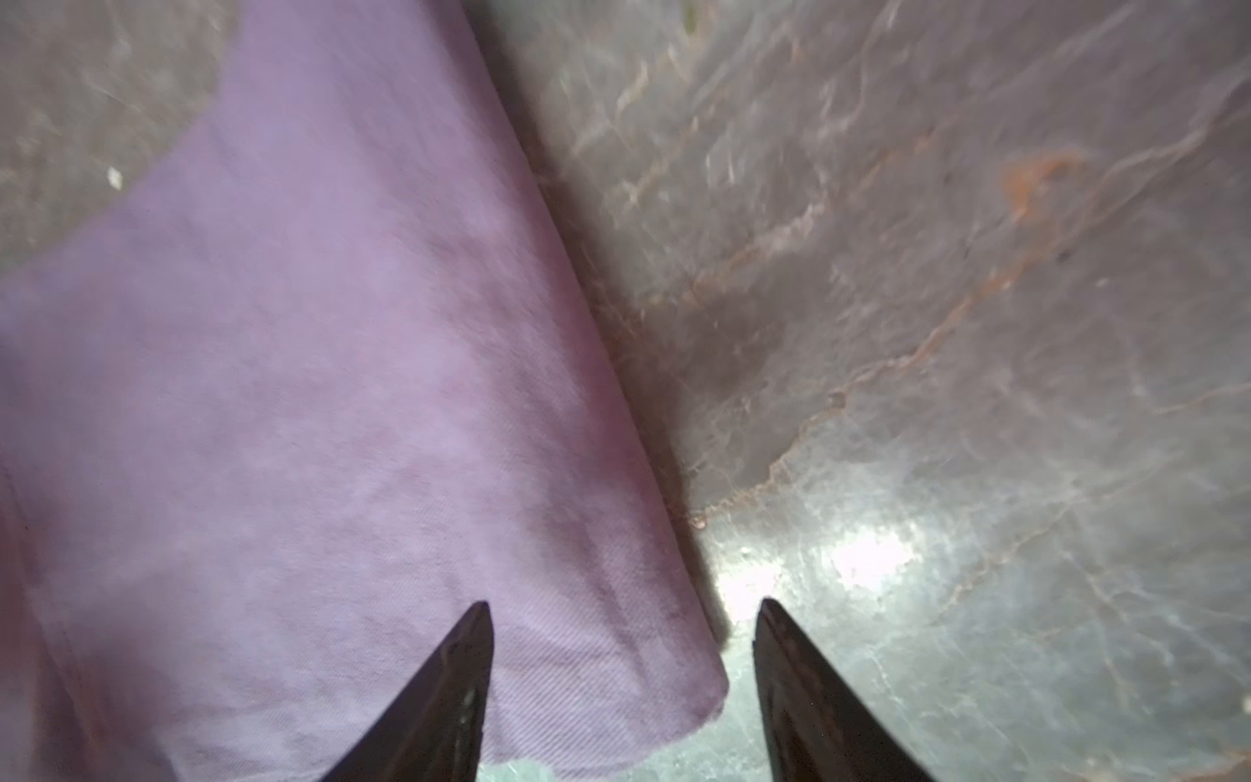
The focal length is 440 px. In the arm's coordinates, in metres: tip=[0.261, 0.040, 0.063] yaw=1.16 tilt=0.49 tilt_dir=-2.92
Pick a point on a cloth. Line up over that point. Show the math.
Cloth: at (318, 441)
Where the gripper would land: (655, 546)
Error right in the picture ~ -0.118 m
Error up in the picture ~ 0.026 m
Picture right, in the arm's axes = (cos(yaw), sin(yaw)) = (cos(1.16), sin(1.16)) = (0.399, 0.917)
Picture up, in the arm's axes = (-sin(yaw), cos(yaw)) = (-0.917, 0.399)
Move = error right * picture right + error up * picture up = -0.118 * (0.399, 0.917) + 0.026 * (-0.917, 0.399) = (-0.071, -0.098) m
Goal = tip + move = (0.261, 0.040) + (-0.071, -0.098) = (0.190, -0.058) m
Length of the move = sqrt((-0.071)**2 + (-0.098)**2) = 0.121 m
Lined up before the move (within 0.02 m)? 0.121 >= 0.02, so no
